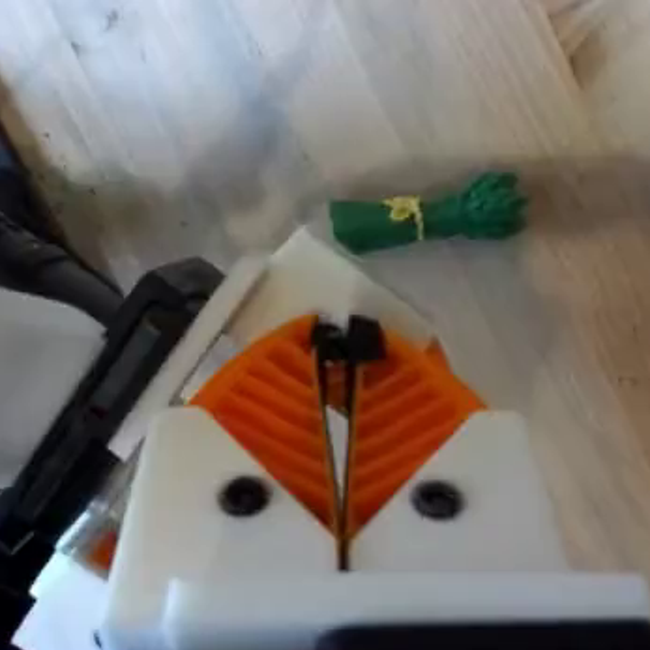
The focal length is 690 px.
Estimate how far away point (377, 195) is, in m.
0.375
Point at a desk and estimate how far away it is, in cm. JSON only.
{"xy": [281, 94], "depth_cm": 37.2}
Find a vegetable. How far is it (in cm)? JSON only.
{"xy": [433, 212], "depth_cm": 35.2}
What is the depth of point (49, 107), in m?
0.389
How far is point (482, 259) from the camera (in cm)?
37.4
